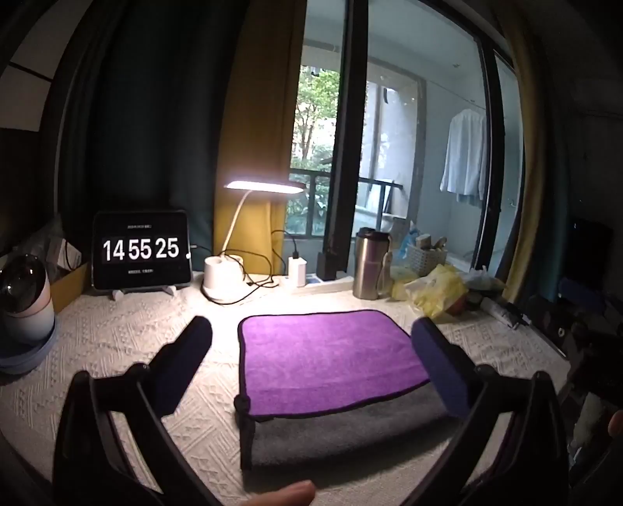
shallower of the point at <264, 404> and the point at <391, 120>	the point at <264, 404>
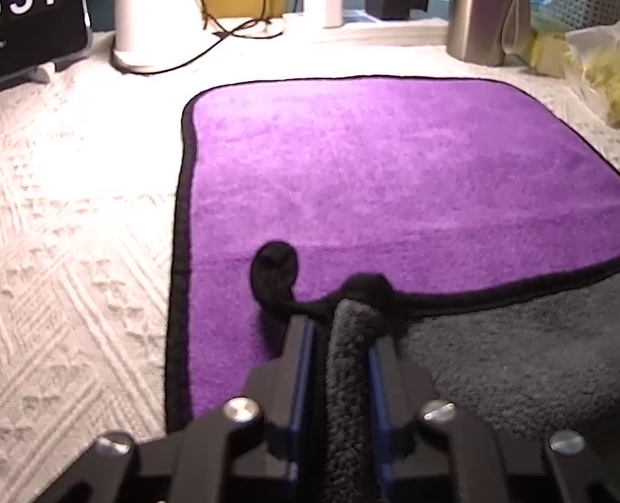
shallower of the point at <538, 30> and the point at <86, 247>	the point at <86, 247>
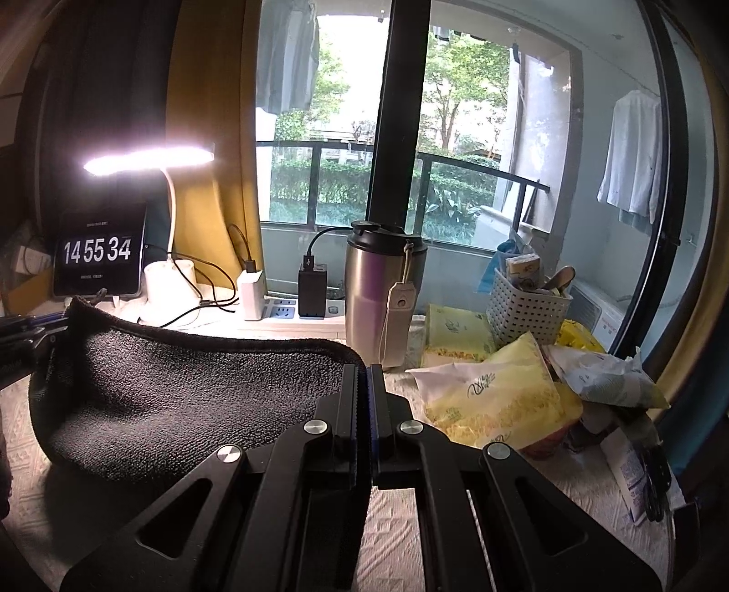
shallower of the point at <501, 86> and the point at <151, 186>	the point at <151, 186>
